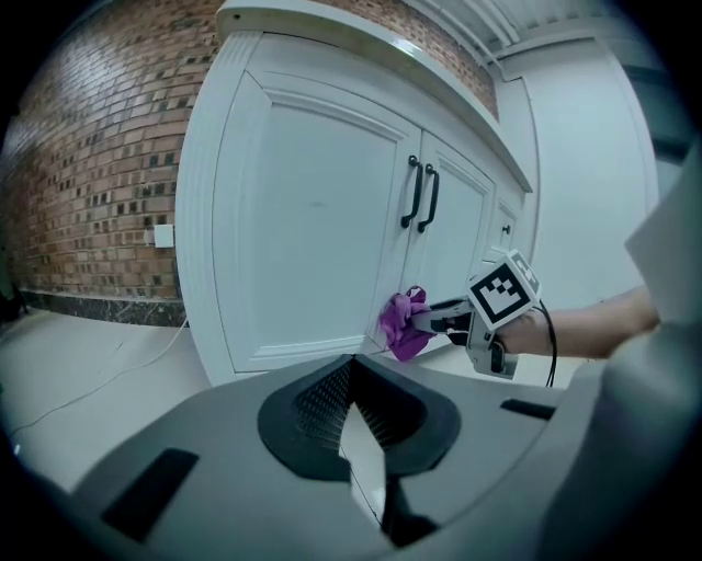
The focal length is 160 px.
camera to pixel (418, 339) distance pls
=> The depth is 26.1 cm.
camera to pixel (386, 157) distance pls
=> The depth is 21.6 cm.
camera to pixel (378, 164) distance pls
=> The depth is 21.5 cm.
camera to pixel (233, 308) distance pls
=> The depth is 19.3 cm.
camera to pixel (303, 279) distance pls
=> The depth is 22.5 cm.
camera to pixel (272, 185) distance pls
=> The depth is 17.2 cm.
